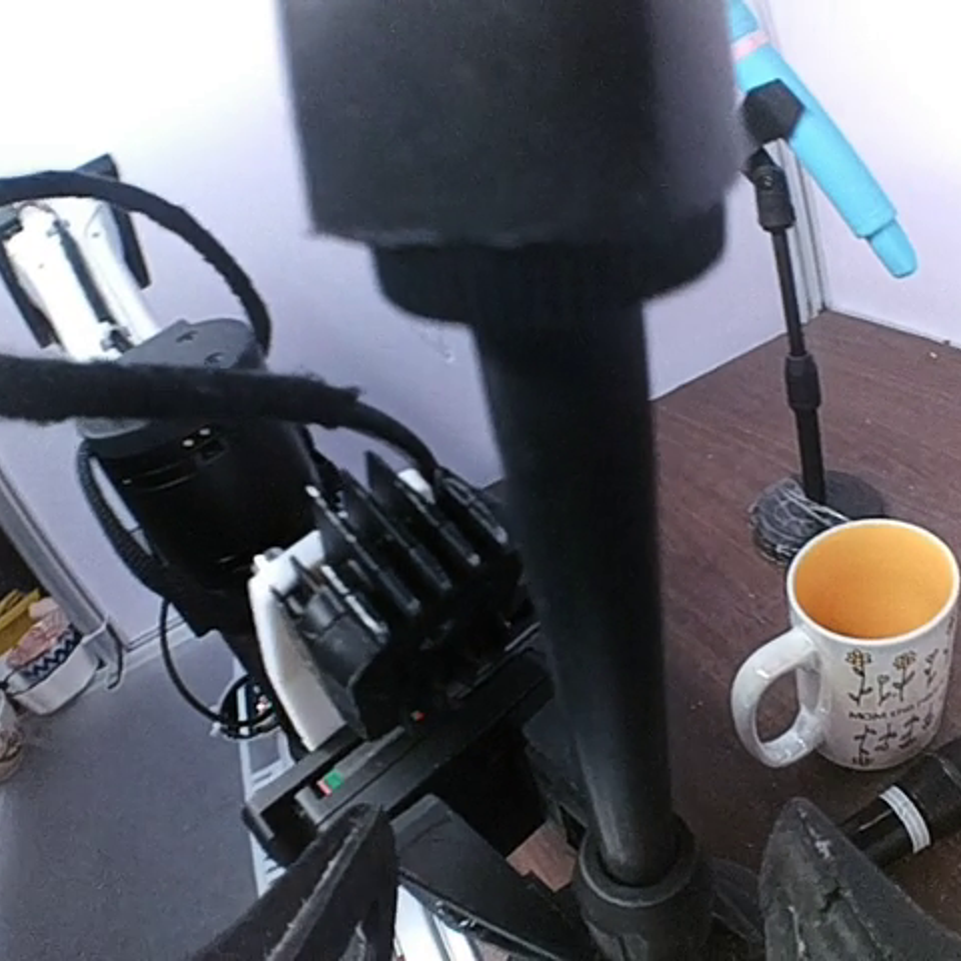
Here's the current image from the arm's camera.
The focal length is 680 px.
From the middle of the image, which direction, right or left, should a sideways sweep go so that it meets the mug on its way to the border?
right
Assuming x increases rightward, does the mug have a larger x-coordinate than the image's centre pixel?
yes
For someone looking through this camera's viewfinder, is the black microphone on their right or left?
right
